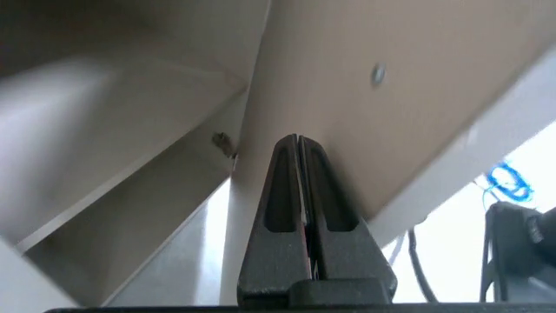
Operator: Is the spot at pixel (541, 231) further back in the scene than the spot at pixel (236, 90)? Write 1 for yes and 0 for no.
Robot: 0
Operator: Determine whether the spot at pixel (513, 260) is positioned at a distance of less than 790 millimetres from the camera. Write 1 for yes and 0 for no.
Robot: 1
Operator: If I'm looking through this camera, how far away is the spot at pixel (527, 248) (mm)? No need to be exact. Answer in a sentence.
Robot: The photo places the spot at pixel (527, 248) at a depth of 346 millimetres.
